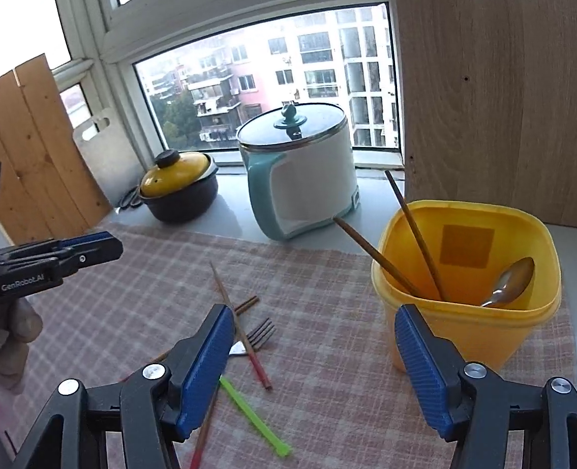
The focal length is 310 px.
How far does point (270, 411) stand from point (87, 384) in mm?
276

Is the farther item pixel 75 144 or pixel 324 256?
pixel 75 144

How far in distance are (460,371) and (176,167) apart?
1.868 ft

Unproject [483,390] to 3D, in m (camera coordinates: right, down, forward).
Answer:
(0.050, 0.041, 0.062)

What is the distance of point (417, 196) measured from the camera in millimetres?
455

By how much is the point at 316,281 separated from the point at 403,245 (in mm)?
160

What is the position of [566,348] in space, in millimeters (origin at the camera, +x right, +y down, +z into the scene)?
(296, 128, 220)

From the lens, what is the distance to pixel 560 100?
0.268 meters

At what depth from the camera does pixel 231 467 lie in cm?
24.0

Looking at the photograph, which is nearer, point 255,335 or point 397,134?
point 255,335

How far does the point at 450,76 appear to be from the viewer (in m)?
0.337

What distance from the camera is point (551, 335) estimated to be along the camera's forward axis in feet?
0.792

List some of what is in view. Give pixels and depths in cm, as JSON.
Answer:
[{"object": "wooden board", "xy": [540, 93], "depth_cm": 28.2}, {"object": "yellow tub", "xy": [468, 292], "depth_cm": 28.9}, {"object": "metal spoon", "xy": [512, 282], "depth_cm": 21.8}]

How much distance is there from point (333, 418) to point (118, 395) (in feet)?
0.816

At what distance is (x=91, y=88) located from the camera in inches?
24.97

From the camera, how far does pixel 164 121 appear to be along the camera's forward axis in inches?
30.12

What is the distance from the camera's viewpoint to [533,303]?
0.637 feet

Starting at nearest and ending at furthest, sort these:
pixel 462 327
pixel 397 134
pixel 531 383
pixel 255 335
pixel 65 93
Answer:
pixel 462 327 → pixel 531 383 → pixel 255 335 → pixel 397 134 → pixel 65 93
